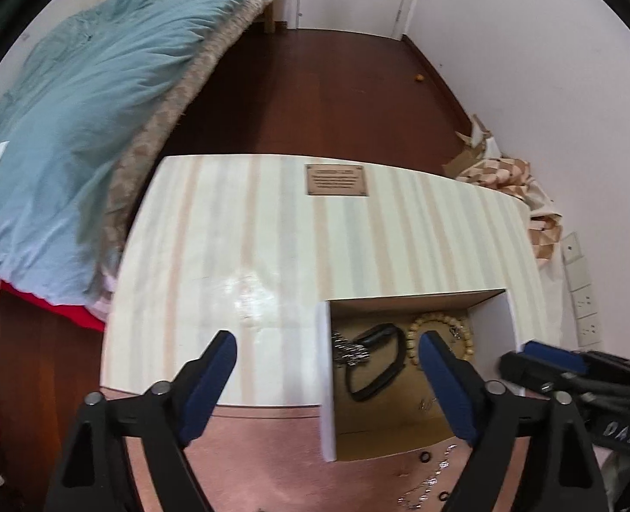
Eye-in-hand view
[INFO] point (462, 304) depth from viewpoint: 23.2 cm.
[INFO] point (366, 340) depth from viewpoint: 21.3 cm.
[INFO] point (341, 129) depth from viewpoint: 100.7 cm.
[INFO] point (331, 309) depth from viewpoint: 21.0 cm.
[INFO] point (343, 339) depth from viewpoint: 23.5 cm.
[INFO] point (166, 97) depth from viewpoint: 38.6 cm.
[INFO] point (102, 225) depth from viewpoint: 27.6 cm.
